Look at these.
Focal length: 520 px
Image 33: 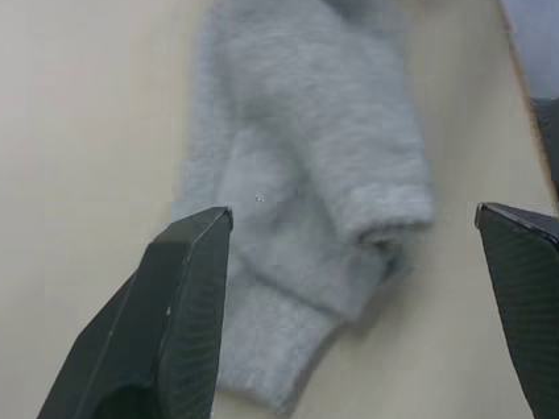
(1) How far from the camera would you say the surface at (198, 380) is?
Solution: About 7.3 cm
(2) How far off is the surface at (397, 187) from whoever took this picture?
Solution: About 13.8 cm
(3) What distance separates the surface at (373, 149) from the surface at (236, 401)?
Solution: About 8.3 cm
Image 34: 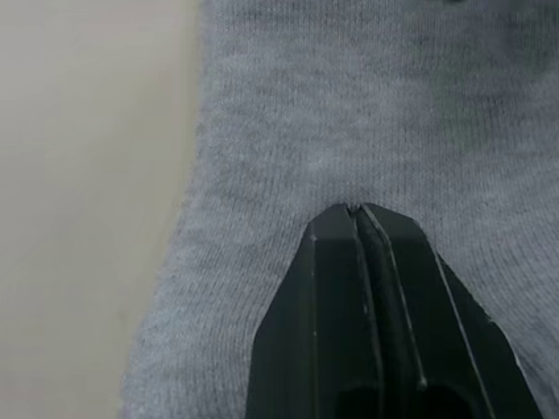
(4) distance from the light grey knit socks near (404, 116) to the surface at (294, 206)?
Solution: About 2.9 cm
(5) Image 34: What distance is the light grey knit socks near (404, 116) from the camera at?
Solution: About 10.2 cm
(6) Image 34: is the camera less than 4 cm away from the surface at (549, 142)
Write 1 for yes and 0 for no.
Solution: 0
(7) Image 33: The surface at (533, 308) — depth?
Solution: About 7.7 cm
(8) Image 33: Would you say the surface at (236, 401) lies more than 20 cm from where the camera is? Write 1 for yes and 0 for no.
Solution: 0
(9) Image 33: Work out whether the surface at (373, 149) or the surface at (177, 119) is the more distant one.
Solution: The surface at (177, 119)
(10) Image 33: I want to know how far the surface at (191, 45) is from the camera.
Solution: About 20.7 cm
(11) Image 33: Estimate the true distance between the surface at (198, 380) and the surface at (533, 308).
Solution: About 5.0 cm
